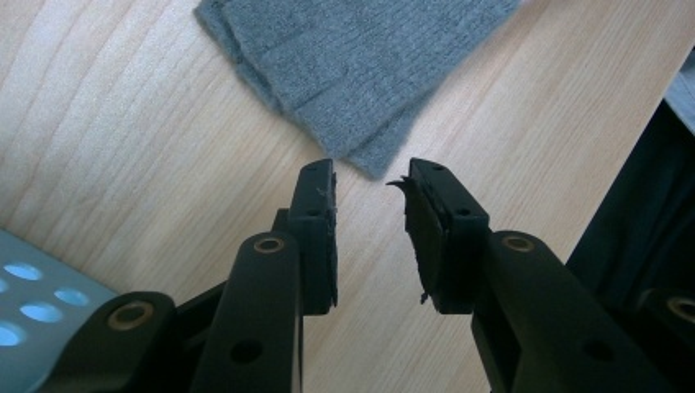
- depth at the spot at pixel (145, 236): 13 cm
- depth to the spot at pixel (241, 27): 13 cm
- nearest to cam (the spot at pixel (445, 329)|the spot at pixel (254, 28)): the spot at pixel (254, 28)
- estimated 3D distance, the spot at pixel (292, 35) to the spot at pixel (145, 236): 10 cm
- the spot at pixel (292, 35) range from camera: 14 cm
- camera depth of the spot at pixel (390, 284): 16 cm
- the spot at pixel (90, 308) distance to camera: 11 cm
